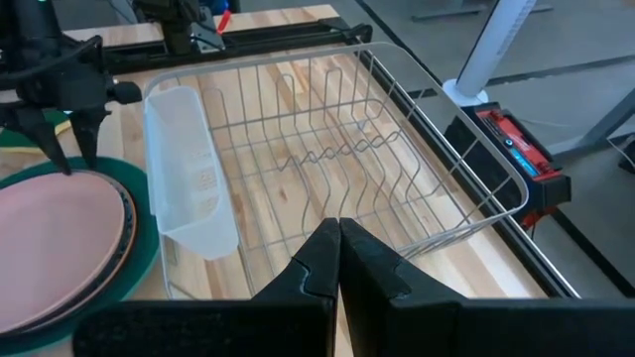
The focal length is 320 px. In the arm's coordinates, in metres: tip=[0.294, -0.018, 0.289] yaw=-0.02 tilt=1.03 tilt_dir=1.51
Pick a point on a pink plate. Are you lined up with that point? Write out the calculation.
Pink plate: pixel (63, 213)
Spot straight below the gripper: below the image
Offset right in the image: about -0.308 m
Offset up in the image: about 0.155 m
Image right, in the arm's axes = (cos(yaw), sin(yaw)) = (cos(-0.02), sin(-0.02)) = (1.000, -0.020)
Image up, in the arm's axes = (-sin(yaw), cos(yaw)) = (0.020, 1.000)
Move = offset right * image right + offset up * image up = -0.308 * (1.000, -0.020) + 0.155 * (0.020, 1.000) = (-0.305, 0.161) m
New position = tip + move = (0.294, -0.018) + (-0.305, 0.161) = (-0.011, 0.143) m
Length of the move = sqrt((-0.305)^2 + 0.161^2) = 0.345 m
Lined up (within 0.02 m)? 0.345 >= 0.02, so no
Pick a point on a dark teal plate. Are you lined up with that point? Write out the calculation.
Dark teal plate: pixel (30, 341)
Spot straight below the gripper: below the image
Offset right in the image: about -0.278 m
Offset up in the image: about 0.014 m
Image right, in the arm's axes = (cos(yaw), sin(yaw)) = (cos(-0.02), sin(-0.02)) = (1.000, -0.020)
Image up, in the arm's axes = (-sin(yaw), cos(yaw)) = (0.020, 1.000)
Move = offset right * image right + offset up * image up = -0.278 * (1.000, -0.020) + 0.014 * (0.020, 1.000) = (-0.278, 0.020) m
New position = tip + move = (0.294, -0.018) + (-0.278, 0.020) = (0.016, 0.002) m
Length of the move = sqrt((-0.278)^2 + 0.020^2) = 0.279 m
Lined up (within 0.02 m)? 0.279 >= 0.02, so no
